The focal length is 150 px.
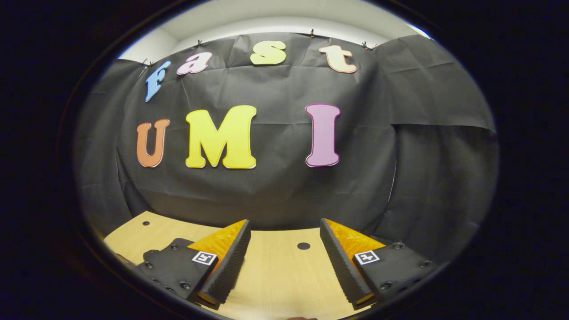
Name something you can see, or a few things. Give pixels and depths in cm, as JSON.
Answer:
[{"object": "bare table", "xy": [280, 271], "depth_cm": 35.6}]

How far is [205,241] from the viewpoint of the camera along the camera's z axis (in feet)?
0.273

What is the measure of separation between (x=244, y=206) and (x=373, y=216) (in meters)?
0.748

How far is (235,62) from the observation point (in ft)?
1.675

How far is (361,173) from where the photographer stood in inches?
26.30

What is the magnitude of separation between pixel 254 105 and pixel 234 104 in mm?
89

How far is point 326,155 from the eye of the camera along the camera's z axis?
603mm

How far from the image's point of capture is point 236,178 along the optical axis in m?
0.569

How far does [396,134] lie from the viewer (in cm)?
65.1

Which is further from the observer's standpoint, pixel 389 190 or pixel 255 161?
pixel 389 190

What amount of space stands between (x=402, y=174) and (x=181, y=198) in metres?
1.228

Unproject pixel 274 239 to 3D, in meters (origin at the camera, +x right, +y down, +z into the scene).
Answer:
(-0.048, 0.398, 0.570)

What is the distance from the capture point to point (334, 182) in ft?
2.140

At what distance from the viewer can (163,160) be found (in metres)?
0.523

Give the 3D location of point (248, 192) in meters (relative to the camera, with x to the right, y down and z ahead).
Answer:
(-0.157, 0.138, 0.580)

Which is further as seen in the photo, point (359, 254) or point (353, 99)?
point (353, 99)

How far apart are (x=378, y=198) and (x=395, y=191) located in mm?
140

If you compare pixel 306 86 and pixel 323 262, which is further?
pixel 306 86
